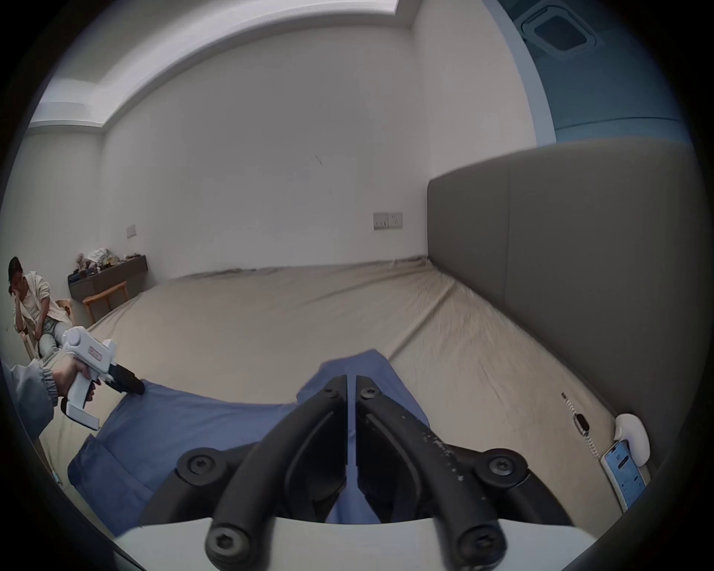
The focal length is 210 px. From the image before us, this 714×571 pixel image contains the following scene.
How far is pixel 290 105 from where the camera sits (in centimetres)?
96.2

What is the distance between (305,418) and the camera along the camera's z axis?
0.221 ft

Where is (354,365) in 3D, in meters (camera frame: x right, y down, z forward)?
(-0.005, 0.167, 0.421)

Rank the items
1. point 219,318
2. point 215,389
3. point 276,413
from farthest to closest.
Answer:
point 219,318 → point 215,389 → point 276,413

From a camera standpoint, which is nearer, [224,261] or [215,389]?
[215,389]

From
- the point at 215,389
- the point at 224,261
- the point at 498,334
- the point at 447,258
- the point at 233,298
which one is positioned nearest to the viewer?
the point at 215,389

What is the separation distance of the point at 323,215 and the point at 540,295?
3.752ft

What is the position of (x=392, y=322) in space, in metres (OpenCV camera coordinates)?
(0.100, 0.105, 0.596)

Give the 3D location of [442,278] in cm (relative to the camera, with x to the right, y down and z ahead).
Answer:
(39.7, -3.5, 93.6)

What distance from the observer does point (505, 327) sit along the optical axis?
1.649 feet

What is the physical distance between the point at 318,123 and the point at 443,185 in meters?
0.831

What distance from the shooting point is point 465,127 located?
27.07 inches

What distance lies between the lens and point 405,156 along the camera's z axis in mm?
1109

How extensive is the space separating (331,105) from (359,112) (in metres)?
0.181

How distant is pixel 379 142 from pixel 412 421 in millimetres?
1369

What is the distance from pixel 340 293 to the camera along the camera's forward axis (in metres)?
0.832

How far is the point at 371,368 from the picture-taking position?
408 millimetres

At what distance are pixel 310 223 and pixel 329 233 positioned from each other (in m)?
0.130

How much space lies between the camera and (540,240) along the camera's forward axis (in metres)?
0.378

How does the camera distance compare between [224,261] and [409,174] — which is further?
[224,261]

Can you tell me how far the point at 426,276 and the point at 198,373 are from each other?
3.188 feet

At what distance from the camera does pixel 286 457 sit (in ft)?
0.156

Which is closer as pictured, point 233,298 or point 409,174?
point 233,298
